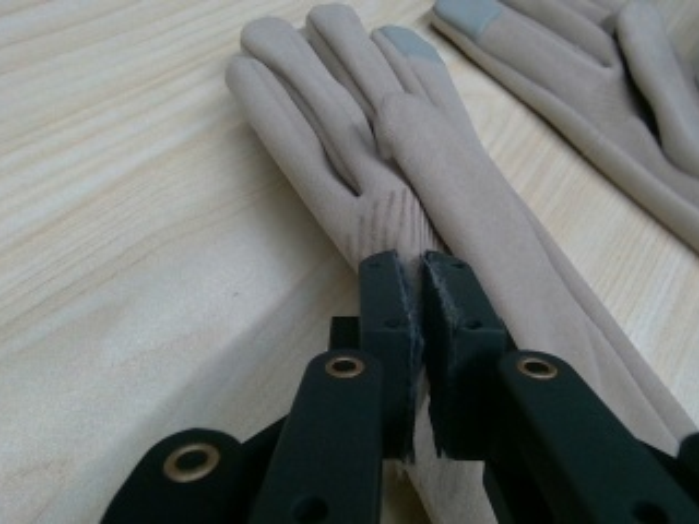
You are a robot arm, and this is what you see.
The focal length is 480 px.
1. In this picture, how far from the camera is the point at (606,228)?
17.2 cm.
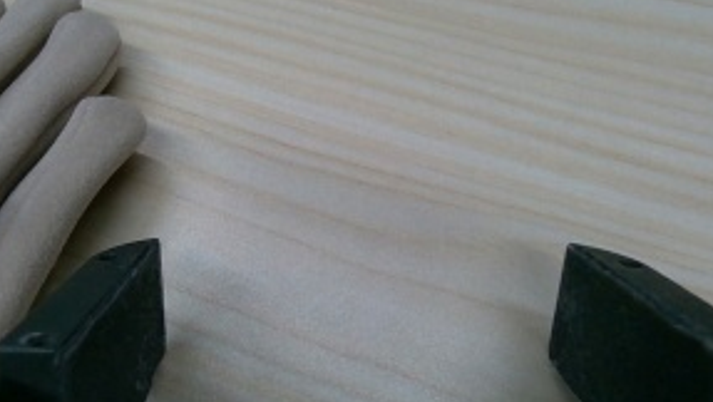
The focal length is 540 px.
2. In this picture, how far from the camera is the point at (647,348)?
7.3 cm.
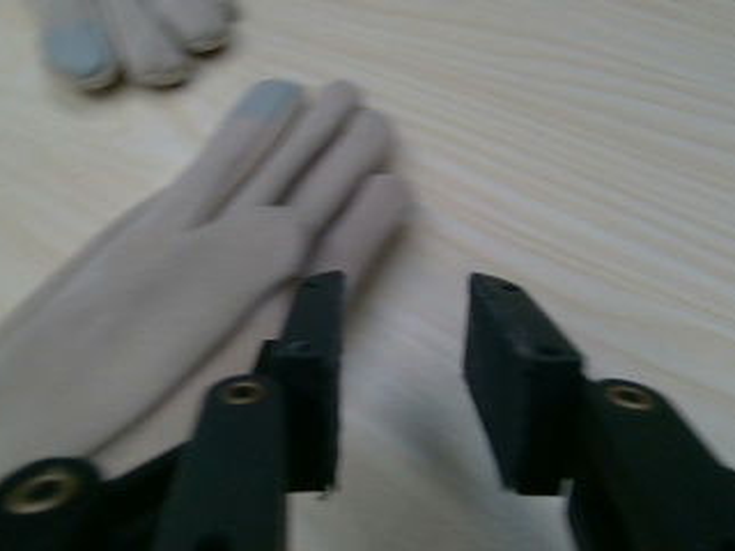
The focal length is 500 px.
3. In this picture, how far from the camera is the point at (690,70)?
19.8 cm.
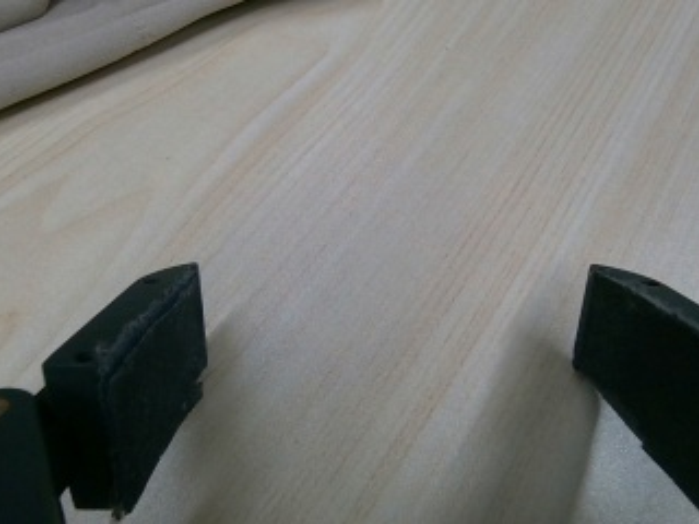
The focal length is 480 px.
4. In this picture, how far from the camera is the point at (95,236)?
12.0 cm.
